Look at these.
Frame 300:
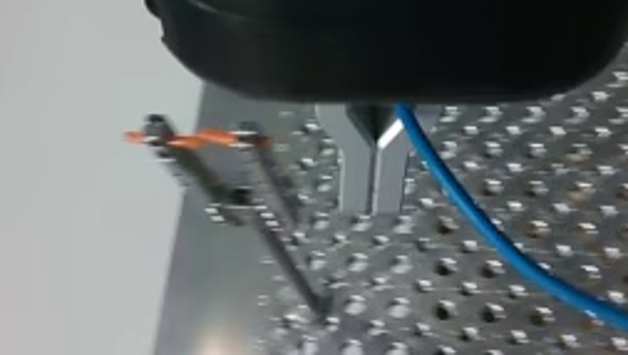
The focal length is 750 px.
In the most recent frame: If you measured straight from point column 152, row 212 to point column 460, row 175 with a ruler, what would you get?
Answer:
16.6 centimetres
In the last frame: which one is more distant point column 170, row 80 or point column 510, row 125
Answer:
Point column 170, row 80
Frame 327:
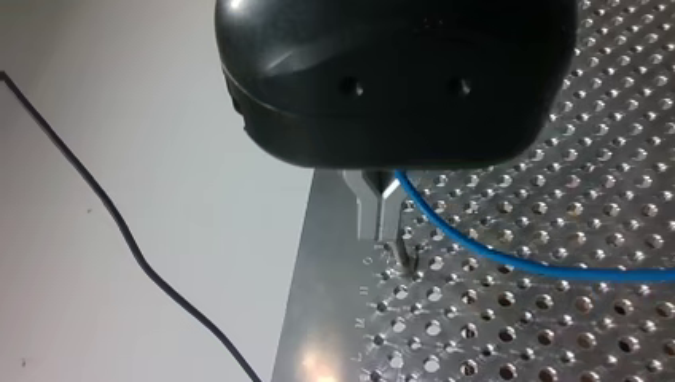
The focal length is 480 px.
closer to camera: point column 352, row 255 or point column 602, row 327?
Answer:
Point column 602, row 327
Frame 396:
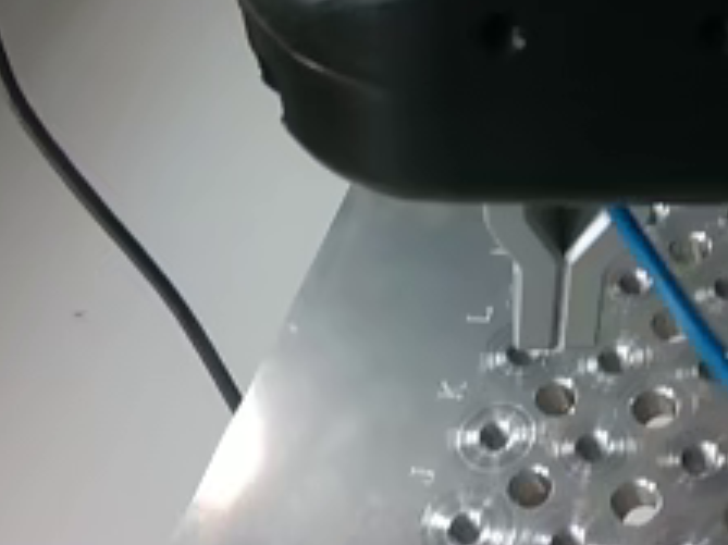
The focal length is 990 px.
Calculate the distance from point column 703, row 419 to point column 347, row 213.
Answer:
10.9 centimetres
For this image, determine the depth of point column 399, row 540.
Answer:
18.8 centimetres
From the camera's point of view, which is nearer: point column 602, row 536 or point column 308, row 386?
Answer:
Point column 602, row 536
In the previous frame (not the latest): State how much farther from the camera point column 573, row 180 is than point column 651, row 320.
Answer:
4.8 centimetres
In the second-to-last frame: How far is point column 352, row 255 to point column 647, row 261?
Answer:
16.9 centimetres
